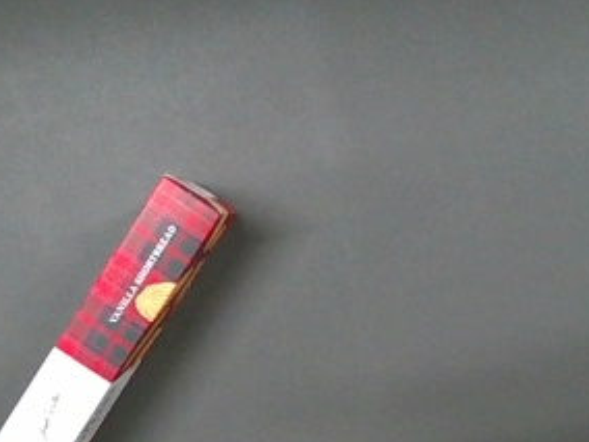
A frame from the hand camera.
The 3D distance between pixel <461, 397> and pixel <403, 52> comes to 9.3 inches.
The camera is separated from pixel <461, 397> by 21.7 inches.
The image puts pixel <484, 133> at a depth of 21.7 inches.
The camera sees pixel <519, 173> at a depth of 21.7 inches.
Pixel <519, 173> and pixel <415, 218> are 2.9 inches apart.
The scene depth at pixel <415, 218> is 21.7 inches.
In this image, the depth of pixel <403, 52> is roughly 21.7 inches.
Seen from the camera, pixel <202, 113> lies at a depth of 21.6 inches.
